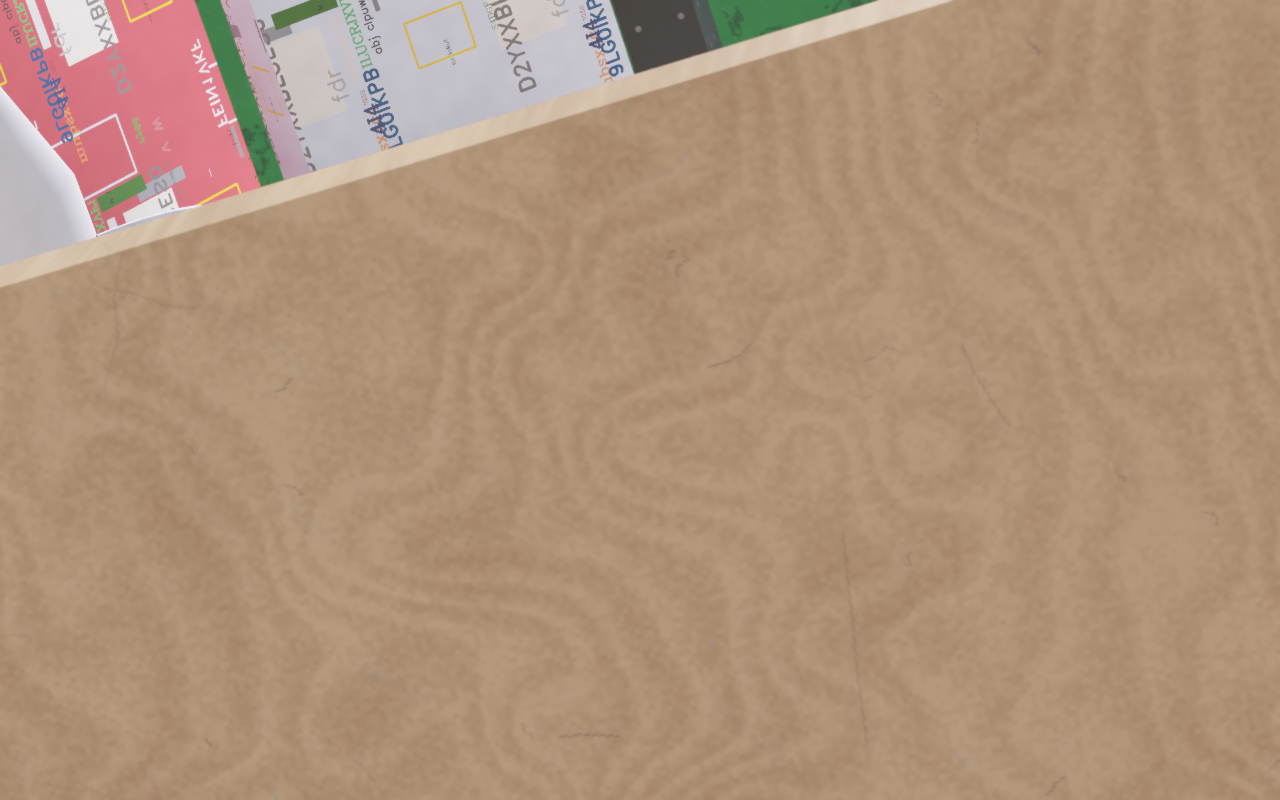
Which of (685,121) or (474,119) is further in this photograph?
(474,119)

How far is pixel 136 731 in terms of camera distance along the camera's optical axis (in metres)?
0.717

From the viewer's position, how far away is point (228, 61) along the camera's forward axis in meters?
4.962

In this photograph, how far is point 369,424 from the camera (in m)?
0.696

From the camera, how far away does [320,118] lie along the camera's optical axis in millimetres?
1693

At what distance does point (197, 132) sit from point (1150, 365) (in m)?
1.206

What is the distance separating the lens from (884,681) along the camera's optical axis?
703 mm

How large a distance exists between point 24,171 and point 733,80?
2.469ft

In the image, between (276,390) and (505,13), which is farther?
(505,13)

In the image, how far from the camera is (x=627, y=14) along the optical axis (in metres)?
4.367

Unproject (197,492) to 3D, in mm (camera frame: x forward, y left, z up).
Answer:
(703, 79, -16)

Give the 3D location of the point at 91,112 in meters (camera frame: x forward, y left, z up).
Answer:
(1.796, 0.250, 0.131)

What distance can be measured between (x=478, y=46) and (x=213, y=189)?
0.648ft

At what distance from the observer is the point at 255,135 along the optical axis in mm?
4988

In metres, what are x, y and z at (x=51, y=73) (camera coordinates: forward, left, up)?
(1.779, 0.265, 0.147)

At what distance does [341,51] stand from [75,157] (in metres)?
0.163

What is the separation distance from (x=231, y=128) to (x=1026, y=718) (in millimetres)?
1204

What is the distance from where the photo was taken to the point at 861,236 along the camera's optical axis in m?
0.680

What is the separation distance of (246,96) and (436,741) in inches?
169.79

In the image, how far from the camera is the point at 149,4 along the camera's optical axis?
182.9 centimetres

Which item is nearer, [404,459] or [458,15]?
[404,459]
